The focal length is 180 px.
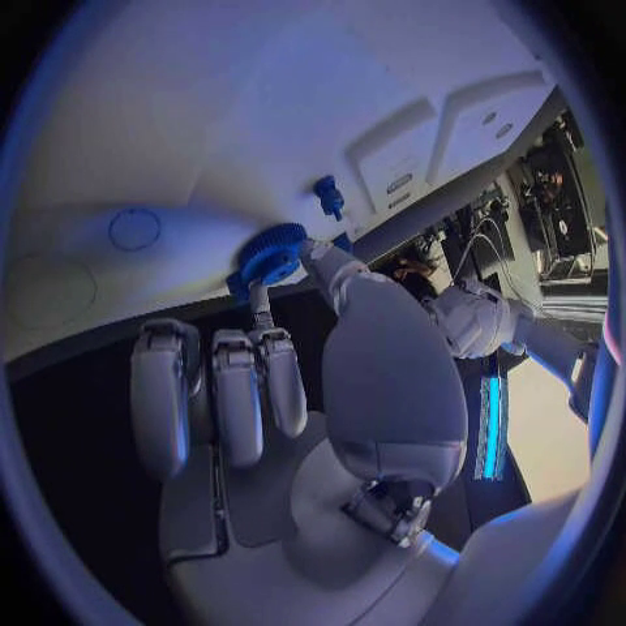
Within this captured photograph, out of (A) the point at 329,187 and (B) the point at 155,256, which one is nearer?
(B) the point at 155,256

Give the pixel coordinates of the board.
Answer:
(197,131)

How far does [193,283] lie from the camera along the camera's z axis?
12.5 centimetres

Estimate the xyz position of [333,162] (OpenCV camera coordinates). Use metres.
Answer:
(0.014, -0.067, 0.084)

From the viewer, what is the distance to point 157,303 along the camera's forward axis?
11.3cm

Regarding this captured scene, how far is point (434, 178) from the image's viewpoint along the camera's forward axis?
0.437 feet

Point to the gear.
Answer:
[271,254]

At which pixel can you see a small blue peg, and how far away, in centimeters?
(327, 196), 9.7 centimeters

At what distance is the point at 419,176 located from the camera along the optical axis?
0.123 m

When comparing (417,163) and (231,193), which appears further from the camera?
(417,163)

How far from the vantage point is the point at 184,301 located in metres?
0.142

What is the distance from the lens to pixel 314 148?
7.0cm

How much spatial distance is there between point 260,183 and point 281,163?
0.043 feet

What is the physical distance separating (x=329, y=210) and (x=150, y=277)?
0.117 meters

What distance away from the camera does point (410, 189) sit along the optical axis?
0.142 metres

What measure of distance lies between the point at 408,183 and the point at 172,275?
199mm

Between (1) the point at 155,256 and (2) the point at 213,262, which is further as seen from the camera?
(2) the point at 213,262

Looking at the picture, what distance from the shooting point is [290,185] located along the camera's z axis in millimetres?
88

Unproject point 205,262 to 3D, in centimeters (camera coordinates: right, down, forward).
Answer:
(-7.3, -2.9, 11.1)

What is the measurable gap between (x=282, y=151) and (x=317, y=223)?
0.283ft
